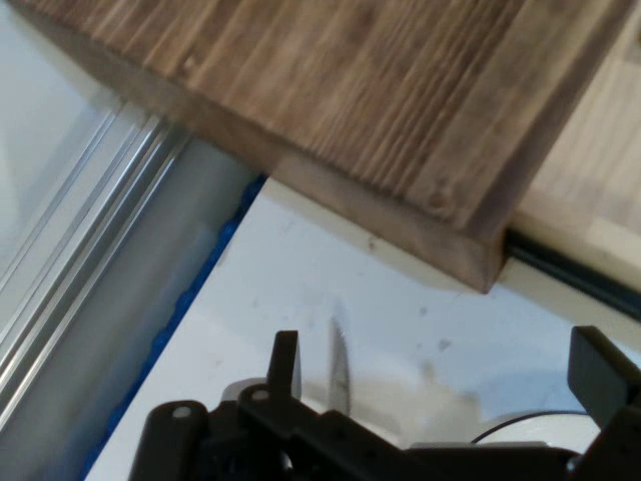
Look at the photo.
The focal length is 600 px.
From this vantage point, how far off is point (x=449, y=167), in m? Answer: 0.313 metres.
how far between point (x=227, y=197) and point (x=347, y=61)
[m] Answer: 0.498 metres.
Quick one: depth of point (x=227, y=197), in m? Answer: 0.821 metres.
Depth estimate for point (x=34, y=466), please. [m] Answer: 0.766 metres.
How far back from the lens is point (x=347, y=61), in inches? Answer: 13.6 inches.
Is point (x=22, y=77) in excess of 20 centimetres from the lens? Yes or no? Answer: Yes.
